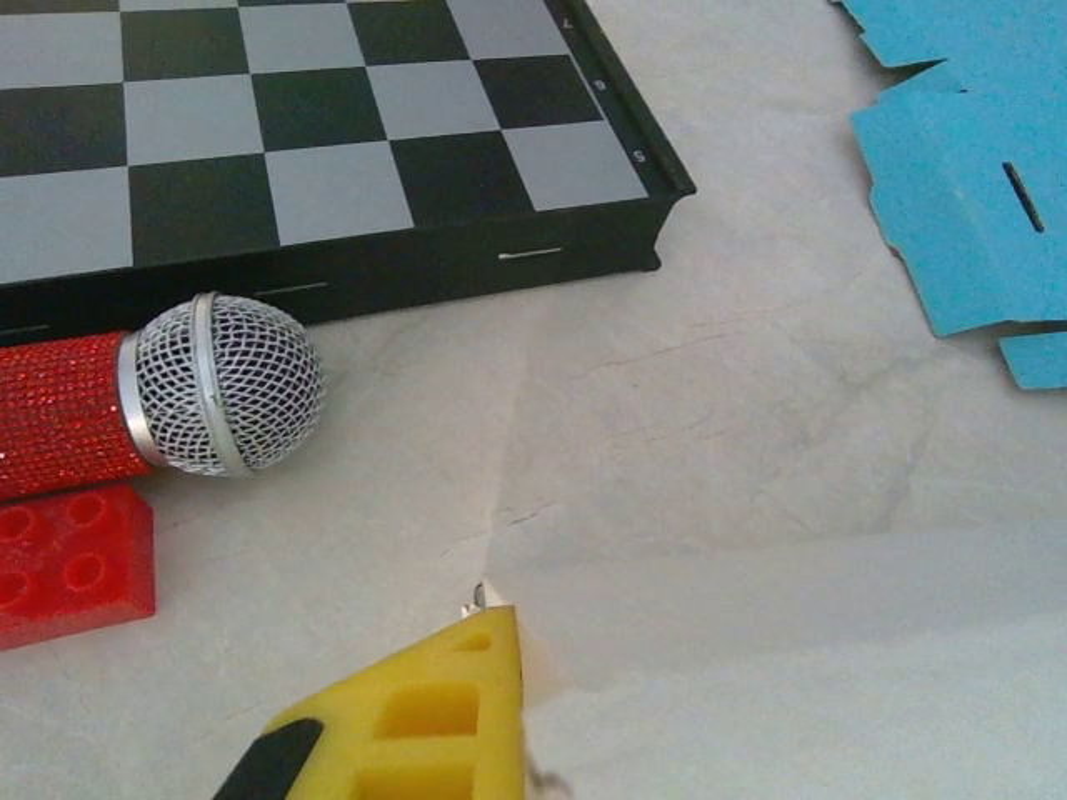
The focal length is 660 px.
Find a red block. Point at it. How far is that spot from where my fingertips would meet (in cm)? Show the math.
Where the fingertips would meet: pixel (529, 649), depth ≈ 9.3 cm
Red block: pixel (75, 549), depth ≈ 16.1 cm
Forward = object depth − fingertip depth = 16.1 − 9.3 = 6.8 cm
Right of the fingertips ≈ -11.2 cm
Down from the fingertips ≈ 0.1 cm
Distance = √(forward² + right² + down²) = √(6.8² + (-11.2)² + 0.1²) = 13.1 cm
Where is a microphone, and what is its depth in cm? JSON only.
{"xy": [212, 392], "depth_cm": 15.7}
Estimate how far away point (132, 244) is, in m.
0.183
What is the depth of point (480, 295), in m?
0.241
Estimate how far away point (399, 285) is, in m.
0.220
